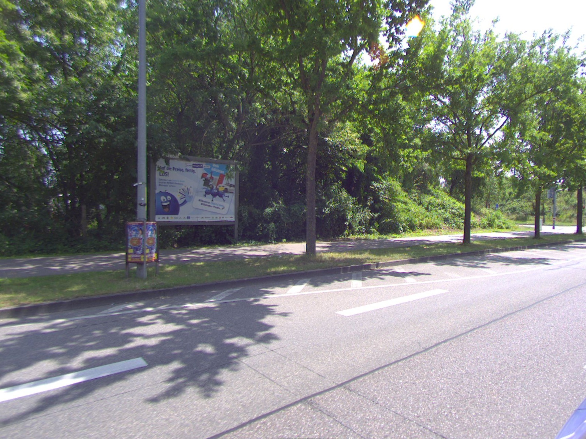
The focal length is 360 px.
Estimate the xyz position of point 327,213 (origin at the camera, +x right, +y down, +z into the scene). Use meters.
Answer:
(1.79, -0.31, 18.66)

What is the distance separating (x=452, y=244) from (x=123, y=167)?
14.3 metres

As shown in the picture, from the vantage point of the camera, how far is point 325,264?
9.78 meters

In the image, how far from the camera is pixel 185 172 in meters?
15.5

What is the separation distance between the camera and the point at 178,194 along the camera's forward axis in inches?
606

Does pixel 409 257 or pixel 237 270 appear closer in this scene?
pixel 237 270

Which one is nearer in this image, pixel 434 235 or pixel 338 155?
pixel 338 155

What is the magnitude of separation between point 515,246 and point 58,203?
2213 cm

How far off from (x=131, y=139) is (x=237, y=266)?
19.3 feet

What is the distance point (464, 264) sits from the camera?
1106cm

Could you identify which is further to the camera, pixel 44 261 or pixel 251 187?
pixel 251 187

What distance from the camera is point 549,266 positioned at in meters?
10.8

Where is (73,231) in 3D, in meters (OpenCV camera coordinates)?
(-8.10, 0.43, 13.81)

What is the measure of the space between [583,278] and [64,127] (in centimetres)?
1719

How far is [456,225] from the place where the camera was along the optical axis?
2812cm

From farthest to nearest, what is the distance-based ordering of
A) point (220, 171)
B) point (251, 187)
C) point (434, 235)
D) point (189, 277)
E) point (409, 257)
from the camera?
1. point (434, 235)
2. point (251, 187)
3. point (220, 171)
4. point (409, 257)
5. point (189, 277)

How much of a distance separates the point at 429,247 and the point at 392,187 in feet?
26.3

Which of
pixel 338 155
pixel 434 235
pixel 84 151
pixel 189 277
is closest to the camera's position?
pixel 189 277

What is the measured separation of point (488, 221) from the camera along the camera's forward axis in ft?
103

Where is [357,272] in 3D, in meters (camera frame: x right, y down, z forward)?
(1.72, 1.35, 9.59)

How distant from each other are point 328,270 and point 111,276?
5.13m

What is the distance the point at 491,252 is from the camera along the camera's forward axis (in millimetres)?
14864

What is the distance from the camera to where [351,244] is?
1626 cm
